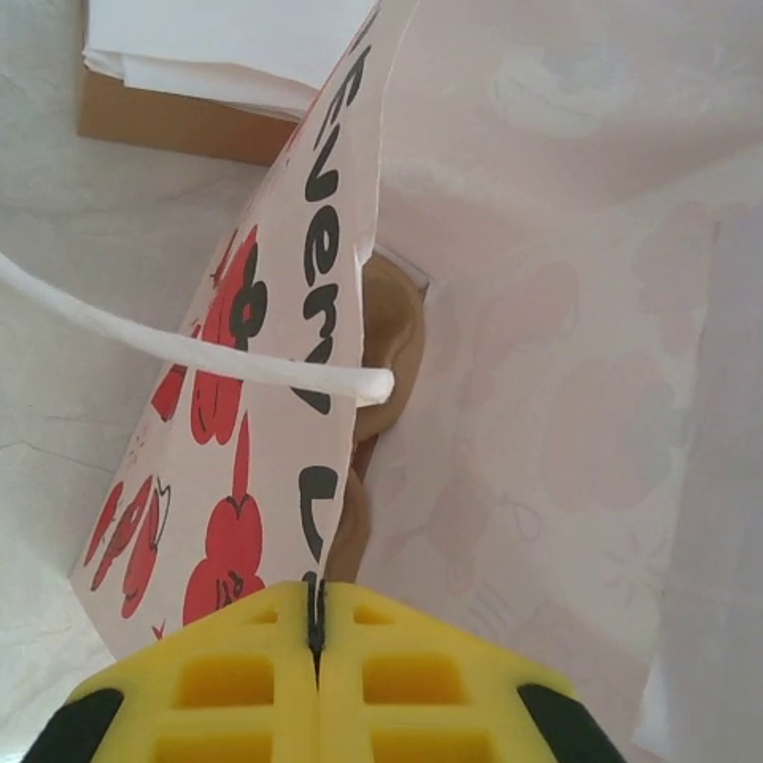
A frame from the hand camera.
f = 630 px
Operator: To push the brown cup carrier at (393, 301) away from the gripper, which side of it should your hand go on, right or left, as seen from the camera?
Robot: Left.
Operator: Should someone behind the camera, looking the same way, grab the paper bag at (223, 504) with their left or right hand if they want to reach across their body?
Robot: Right.
